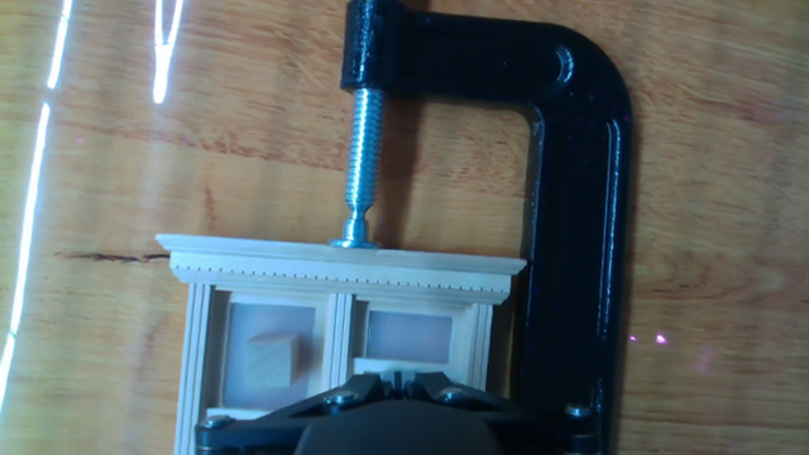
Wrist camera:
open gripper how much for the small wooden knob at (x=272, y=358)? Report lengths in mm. 21 mm
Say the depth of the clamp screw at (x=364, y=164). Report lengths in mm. 250 mm
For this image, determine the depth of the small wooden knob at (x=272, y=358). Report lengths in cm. 25.0 cm
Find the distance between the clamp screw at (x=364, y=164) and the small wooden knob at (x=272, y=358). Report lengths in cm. 9.4 cm
